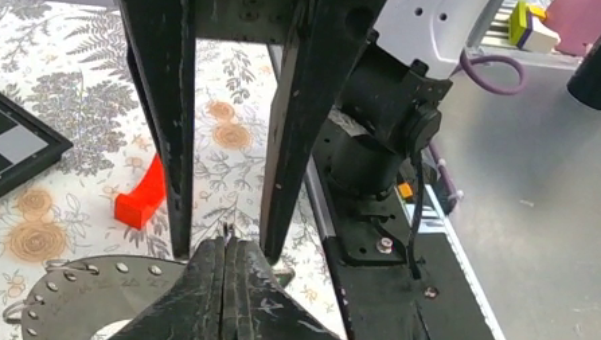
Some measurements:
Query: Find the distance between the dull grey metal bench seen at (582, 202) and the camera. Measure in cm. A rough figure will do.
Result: approx. 64 cm
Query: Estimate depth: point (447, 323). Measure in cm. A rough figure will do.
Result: approx. 47 cm
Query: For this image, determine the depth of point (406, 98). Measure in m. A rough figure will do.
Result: approx. 0.45 m
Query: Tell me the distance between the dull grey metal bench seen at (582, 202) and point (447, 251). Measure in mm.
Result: approx. 205 mm
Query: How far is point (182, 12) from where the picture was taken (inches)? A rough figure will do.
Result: approx. 5 in
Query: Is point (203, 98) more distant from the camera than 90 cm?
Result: no
